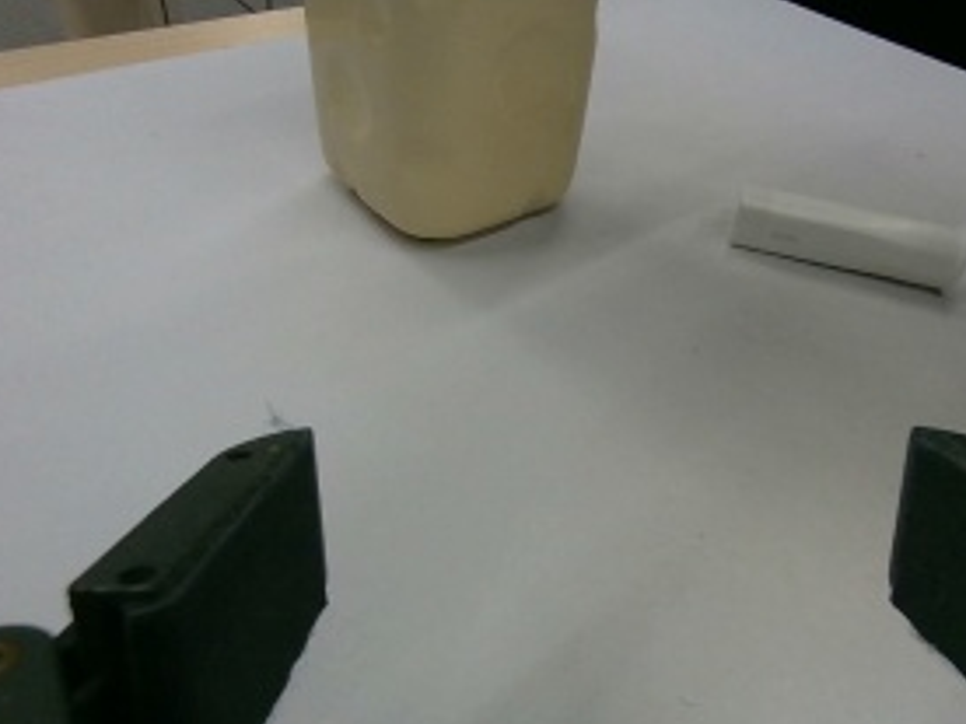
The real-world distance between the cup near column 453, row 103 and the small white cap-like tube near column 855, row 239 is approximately 0.16m.
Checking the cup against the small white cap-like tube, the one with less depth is the cup.
